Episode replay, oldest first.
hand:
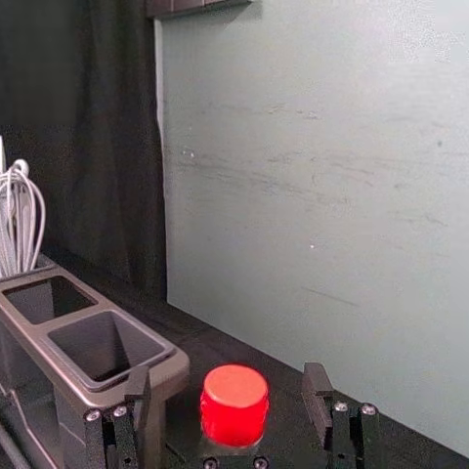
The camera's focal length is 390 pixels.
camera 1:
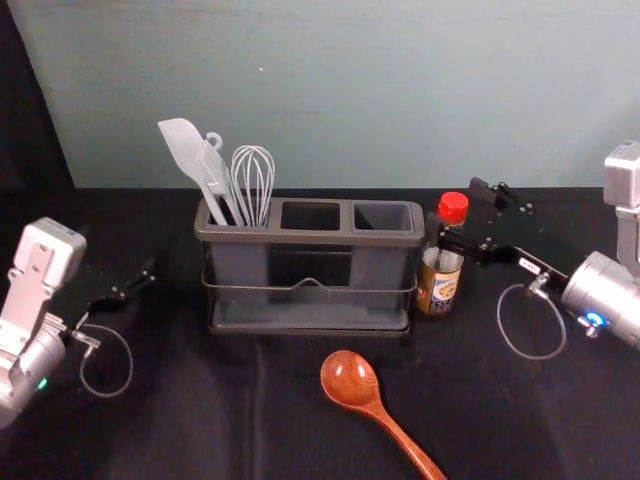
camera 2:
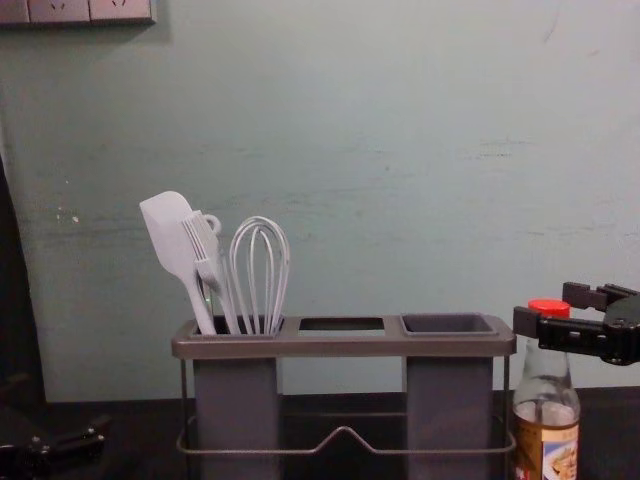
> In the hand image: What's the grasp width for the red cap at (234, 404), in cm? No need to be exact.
~3 cm.
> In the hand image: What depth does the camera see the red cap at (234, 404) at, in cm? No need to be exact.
~17 cm.
